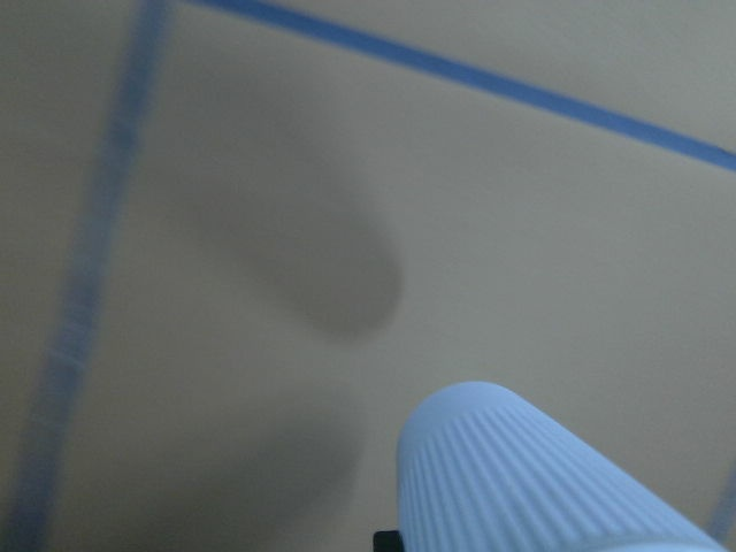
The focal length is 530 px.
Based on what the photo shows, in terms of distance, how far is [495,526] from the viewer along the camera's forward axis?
0.395 feet

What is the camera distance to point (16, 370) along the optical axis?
9.50 inches

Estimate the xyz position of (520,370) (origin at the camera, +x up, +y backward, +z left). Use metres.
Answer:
(-0.047, -0.275, -0.078)

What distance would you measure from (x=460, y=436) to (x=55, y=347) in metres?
0.188

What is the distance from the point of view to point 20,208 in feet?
0.745

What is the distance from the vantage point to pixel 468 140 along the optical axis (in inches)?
9.68

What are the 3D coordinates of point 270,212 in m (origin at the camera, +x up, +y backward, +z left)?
(0.030, -0.241, 0.044)

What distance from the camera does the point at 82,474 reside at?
256 millimetres

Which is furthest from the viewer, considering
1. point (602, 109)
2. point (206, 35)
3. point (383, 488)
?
point (383, 488)

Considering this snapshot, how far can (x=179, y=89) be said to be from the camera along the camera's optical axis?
22.5 centimetres

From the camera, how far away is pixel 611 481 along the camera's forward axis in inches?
5.49

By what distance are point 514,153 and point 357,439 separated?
160 millimetres

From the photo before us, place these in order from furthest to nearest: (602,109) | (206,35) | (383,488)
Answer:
(383,488), (602,109), (206,35)

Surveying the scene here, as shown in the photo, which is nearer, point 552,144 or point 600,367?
point 552,144

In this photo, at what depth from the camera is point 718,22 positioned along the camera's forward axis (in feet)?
0.818

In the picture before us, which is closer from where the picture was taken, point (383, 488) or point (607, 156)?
point (607, 156)

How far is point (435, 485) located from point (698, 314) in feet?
0.683

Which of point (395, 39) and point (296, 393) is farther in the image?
point (296, 393)

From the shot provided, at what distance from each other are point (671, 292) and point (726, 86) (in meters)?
0.103

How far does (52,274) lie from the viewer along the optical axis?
0.769 ft

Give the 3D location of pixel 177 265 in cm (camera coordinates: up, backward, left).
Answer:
(0.6, -24.1, 8.6)

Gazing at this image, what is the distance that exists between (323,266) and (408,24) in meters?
0.113

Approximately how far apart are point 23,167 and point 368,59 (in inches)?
6.02
